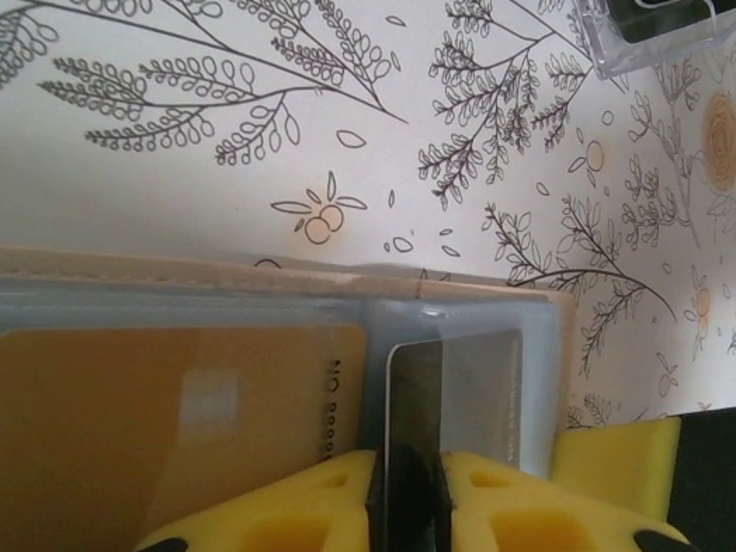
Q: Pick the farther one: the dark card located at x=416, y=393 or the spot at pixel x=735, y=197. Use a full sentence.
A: Ranking the dark card located at x=416, y=393 and the spot at pixel x=735, y=197 by depth, the farther comes out as the spot at pixel x=735, y=197.
